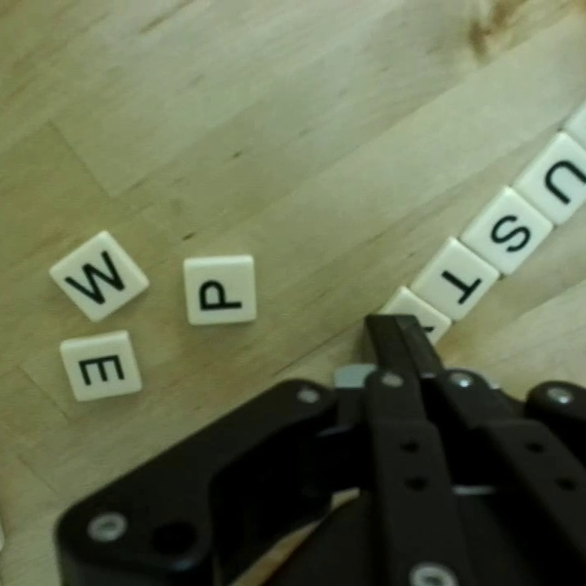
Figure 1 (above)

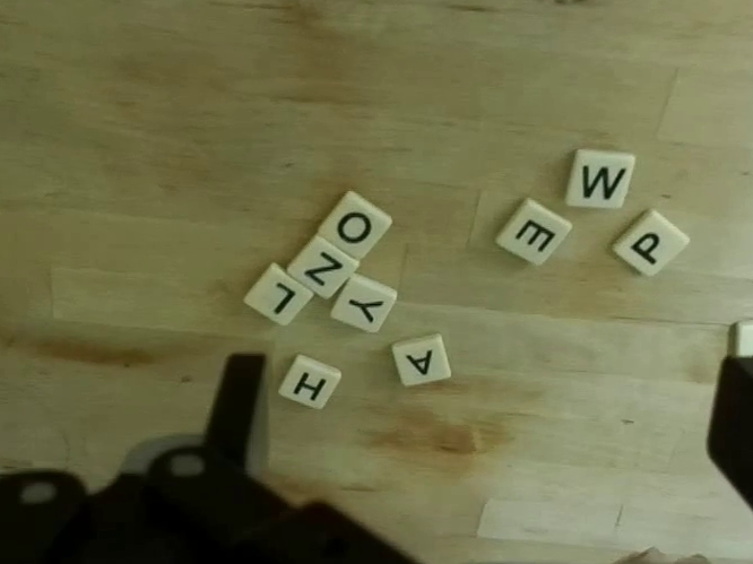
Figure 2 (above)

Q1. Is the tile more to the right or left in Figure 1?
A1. left

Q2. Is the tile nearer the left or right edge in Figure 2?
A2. right

